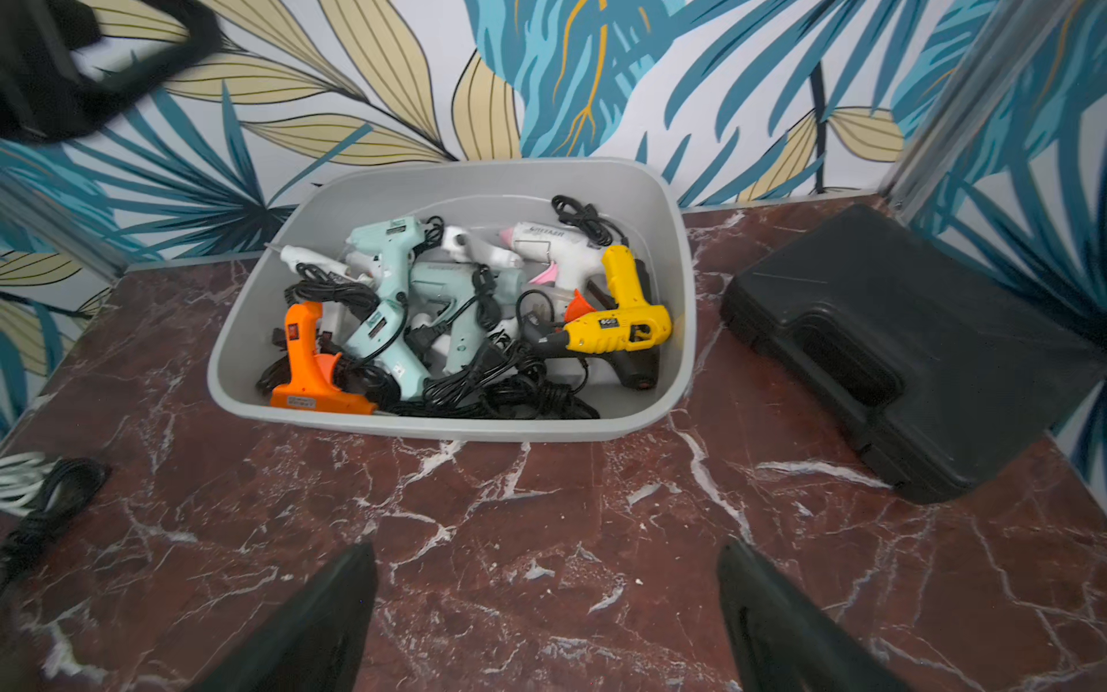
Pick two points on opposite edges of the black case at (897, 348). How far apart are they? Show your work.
Real span ≈ 18.9 cm
Edges: (834, 413), (975, 271)
Span in pixels = √((975 − 834)² + (413 − 271)²) = 200 px
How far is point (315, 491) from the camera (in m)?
0.393
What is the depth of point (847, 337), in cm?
35.0
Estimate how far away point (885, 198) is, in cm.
52.9
